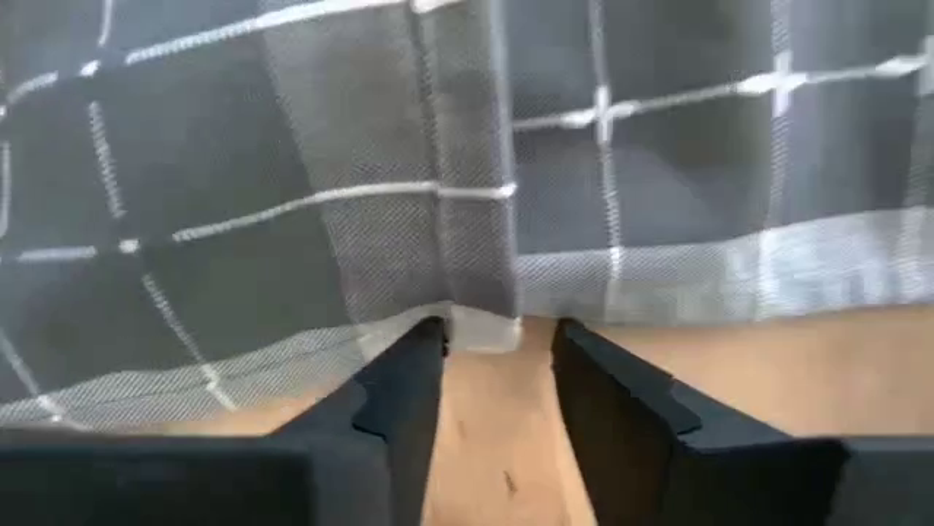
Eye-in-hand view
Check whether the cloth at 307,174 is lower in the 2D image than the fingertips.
no
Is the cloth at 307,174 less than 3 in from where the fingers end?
yes
